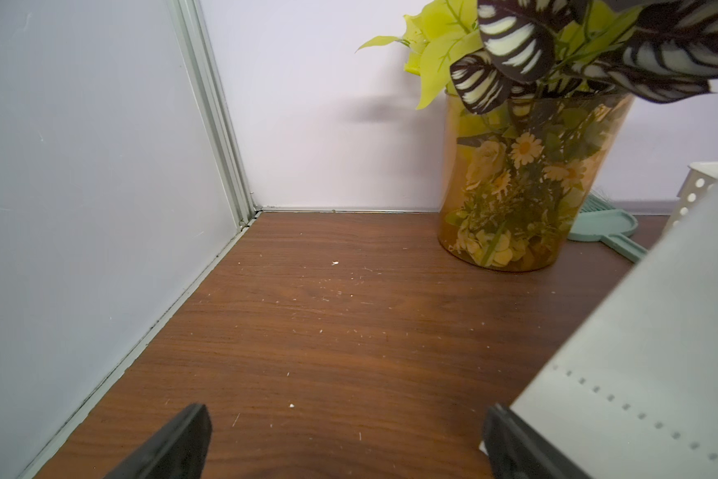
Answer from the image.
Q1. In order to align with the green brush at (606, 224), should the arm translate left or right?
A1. right

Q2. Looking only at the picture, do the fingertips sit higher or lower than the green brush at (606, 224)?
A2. lower

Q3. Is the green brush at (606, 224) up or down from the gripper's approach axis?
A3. down

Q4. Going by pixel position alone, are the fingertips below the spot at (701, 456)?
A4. no

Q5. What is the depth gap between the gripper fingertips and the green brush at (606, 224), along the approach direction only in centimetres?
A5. 28.0 cm

